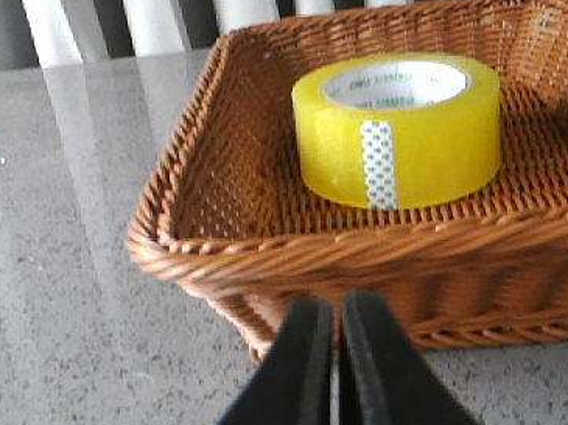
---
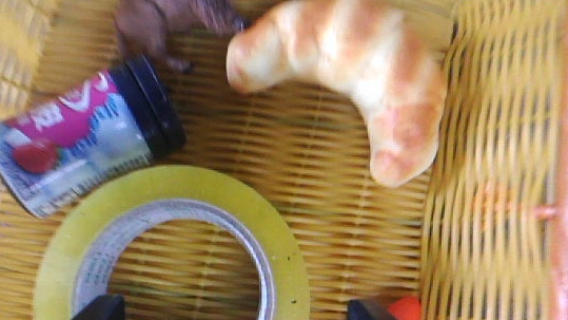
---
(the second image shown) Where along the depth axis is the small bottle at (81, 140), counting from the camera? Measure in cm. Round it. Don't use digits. twenty-three centimetres
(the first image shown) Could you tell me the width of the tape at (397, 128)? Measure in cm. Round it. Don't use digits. eleven centimetres
